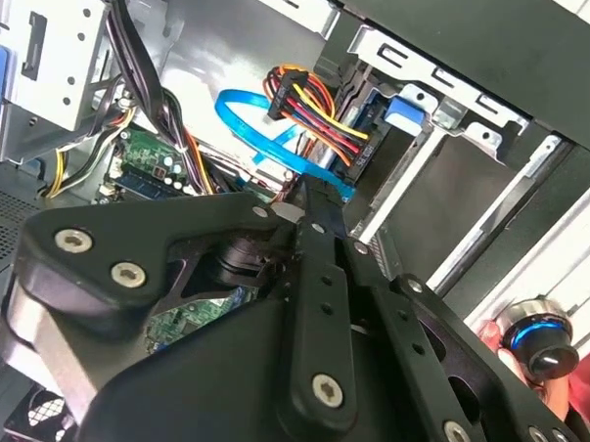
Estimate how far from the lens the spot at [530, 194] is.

Roughly 17.3 centimeters.

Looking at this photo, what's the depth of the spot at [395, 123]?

About 17.5 centimeters from the camera.

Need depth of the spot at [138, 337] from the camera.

Roughly 7.1 centimeters.

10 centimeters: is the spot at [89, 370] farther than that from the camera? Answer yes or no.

no

